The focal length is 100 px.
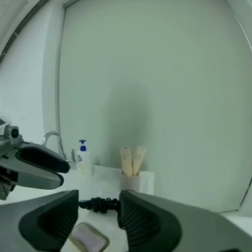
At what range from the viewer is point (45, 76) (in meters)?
0.642

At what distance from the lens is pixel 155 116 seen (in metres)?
0.622

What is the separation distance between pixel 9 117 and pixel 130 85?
165.2cm

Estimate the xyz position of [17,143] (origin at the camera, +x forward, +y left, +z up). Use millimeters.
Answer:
(120, 200, -28)

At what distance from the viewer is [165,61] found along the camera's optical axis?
59.0 cm

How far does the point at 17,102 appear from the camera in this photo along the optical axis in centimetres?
76.5

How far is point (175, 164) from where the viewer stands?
24.07 inches

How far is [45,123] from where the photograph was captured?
0.650 meters

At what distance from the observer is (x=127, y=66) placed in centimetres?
63.8

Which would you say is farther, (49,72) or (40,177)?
(49,72)

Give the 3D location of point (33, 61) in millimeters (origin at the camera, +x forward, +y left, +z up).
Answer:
(642, 803, 651)

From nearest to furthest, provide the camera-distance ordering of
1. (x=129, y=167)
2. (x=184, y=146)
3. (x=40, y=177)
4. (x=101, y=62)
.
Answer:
(x=40, y=177) → (x=129, y=167) → (x=184, y=146) → (x=101, y=62)

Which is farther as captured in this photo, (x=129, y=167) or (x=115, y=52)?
(x=115, y=52)

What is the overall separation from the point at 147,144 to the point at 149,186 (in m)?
0.268

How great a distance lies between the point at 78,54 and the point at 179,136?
37.35 inches

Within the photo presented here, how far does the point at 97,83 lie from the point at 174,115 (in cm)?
53.3

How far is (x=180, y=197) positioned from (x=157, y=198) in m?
0.772

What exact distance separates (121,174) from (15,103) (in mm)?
1425

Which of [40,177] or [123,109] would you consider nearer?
[40,177]

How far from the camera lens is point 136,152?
1.508 ft

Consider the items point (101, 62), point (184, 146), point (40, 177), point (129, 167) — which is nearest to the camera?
point (40, 177)

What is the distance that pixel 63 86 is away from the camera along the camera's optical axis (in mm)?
757

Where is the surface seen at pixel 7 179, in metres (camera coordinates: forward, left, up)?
(0.071, 0.166, -0.075)
